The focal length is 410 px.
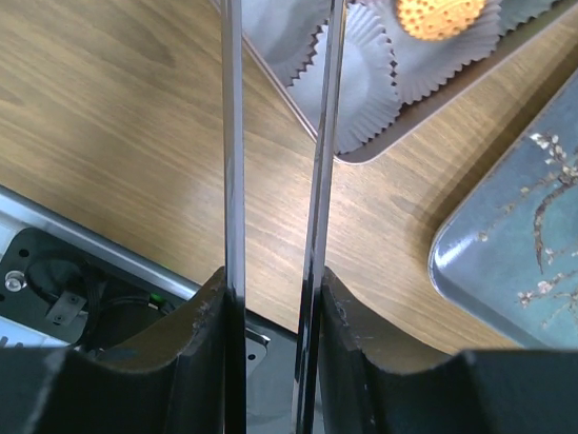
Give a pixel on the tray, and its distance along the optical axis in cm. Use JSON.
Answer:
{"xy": [527, 275], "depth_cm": 34.6}

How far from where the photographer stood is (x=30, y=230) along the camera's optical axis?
0.879ft

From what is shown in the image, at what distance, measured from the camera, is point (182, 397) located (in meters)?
0.069

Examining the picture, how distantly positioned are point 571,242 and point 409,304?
0.141 meters

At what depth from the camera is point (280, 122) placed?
0.879 feet

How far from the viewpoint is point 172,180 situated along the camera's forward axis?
27.1cm

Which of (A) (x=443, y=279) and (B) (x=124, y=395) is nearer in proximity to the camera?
(B) (x=124, y=395)

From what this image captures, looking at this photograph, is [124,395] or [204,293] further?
[204,293]

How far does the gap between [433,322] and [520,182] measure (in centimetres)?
13.5

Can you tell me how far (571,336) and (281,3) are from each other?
385 millimetres

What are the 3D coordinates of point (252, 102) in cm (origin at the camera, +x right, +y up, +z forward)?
(-2.3, 7.2, 26.0)

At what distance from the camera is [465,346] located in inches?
14.73

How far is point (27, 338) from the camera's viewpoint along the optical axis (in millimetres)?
296

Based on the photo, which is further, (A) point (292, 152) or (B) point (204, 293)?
(A) point (292, 152)

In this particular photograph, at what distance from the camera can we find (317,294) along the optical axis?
117mm

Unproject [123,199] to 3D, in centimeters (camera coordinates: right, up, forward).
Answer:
(-11.0, 1.2, 27.1)

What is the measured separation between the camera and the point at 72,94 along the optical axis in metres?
0.240

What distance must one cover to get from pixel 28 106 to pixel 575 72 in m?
0.351
